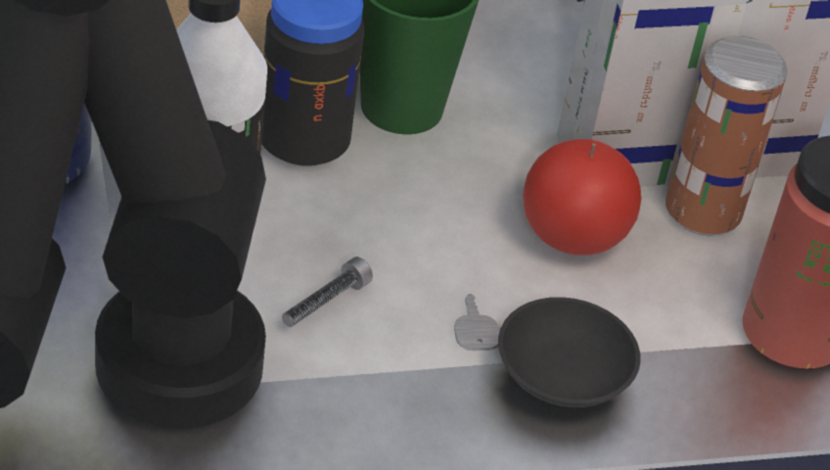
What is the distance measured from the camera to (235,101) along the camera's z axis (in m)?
1.185

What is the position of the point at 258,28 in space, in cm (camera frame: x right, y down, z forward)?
(-10.7, -14.2, 138.0)

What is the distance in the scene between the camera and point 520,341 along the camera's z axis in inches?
48.87

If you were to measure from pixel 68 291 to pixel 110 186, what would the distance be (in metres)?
0.099

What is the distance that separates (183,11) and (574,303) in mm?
351

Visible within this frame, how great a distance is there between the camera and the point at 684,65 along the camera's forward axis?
4.265ft

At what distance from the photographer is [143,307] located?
44.87 inches

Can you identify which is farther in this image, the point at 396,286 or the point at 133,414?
the point at 396,286

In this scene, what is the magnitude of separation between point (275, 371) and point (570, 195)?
8.60 inches

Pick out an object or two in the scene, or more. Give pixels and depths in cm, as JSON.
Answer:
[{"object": "can", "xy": [725, 134], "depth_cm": 127.8}, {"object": "jar", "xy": [311, 78], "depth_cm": 128.8}]

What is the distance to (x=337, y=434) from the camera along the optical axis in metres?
1.183

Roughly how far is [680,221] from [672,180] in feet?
0.092

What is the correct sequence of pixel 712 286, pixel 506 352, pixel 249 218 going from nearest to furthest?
pixel 249 218 < pixel 506 352 < pixel 712 286

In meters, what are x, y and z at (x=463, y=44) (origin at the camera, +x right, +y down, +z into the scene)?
(0.032, -0.128, 1.345)

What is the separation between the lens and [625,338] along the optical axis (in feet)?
4.064

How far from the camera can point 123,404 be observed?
45.93 inches

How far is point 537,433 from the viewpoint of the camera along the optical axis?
1201mm

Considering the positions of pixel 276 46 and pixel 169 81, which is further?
pixel 276 46
